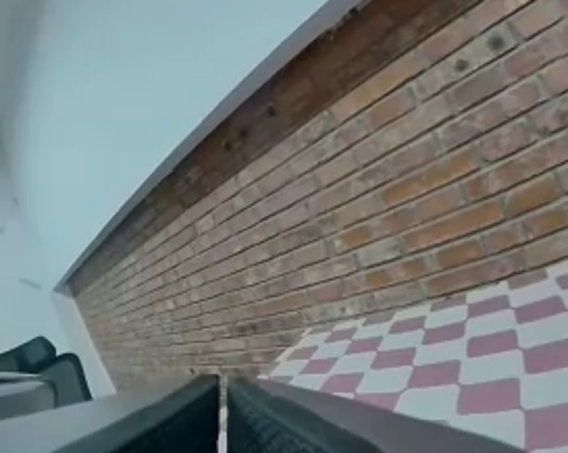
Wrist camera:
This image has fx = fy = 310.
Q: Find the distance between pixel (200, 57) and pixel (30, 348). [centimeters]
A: Close to 161.1 centimeters.
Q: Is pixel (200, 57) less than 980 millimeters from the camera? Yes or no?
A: yes
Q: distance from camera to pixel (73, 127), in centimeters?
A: 125.4 centimeters or so.
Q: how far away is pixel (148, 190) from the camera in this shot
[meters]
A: Maybe 1.143 meters.
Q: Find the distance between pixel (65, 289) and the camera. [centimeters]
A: Looks like 231.1 centimeters.
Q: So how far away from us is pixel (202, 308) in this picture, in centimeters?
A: The depth is 124.6 centimeters.
